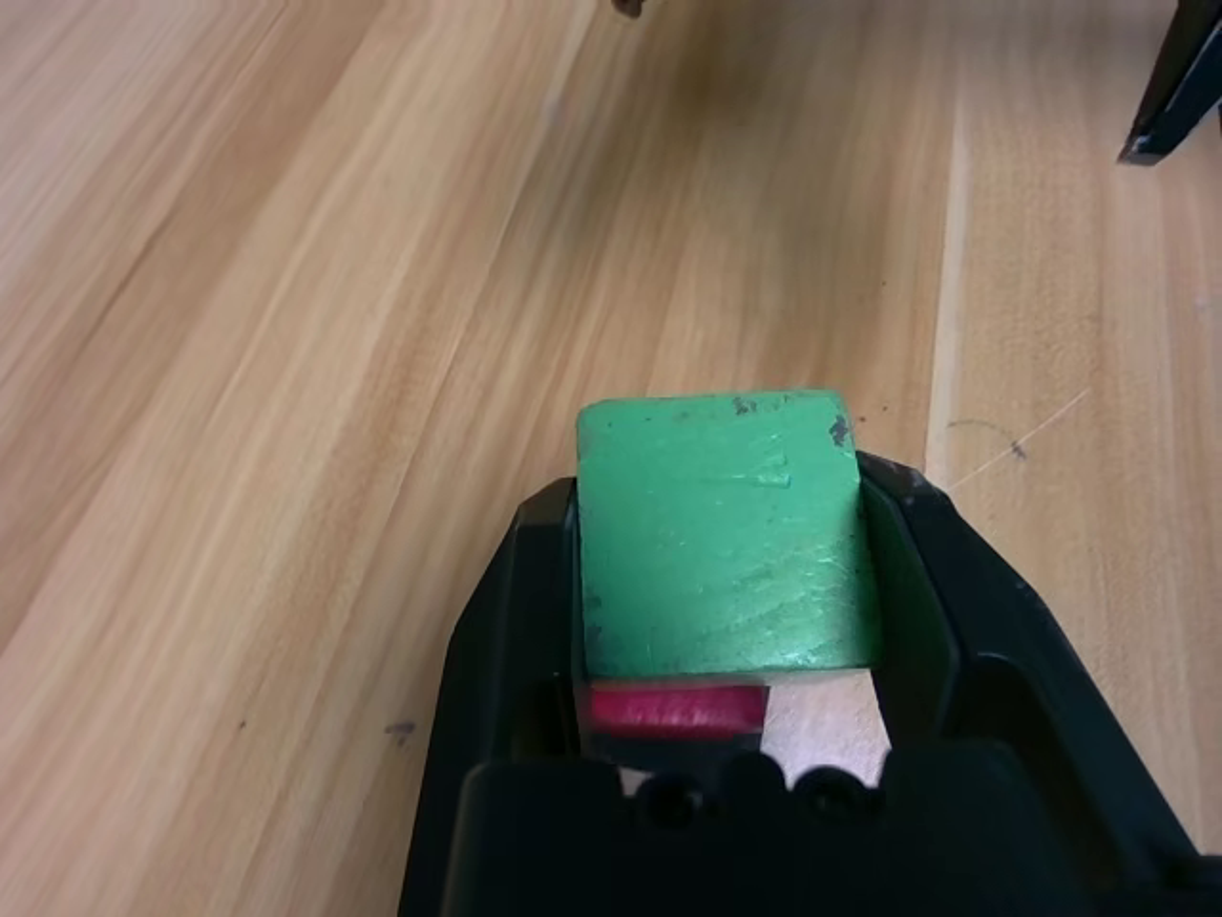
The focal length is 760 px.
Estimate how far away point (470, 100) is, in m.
0.26
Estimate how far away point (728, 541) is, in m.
0.10
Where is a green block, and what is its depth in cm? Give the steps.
Position in the image: (718, 501)
Edges: (582, 545), (864, 530)
Apparent size = sqrt((864 - 582)**2 + (545 - 530)**2) = 282 px
Real size ~ 3.9 cm
Distance = focal length * real size / apparent size = 760 * 3.9 / 282 = 10.5 cm
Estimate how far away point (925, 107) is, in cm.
26.3
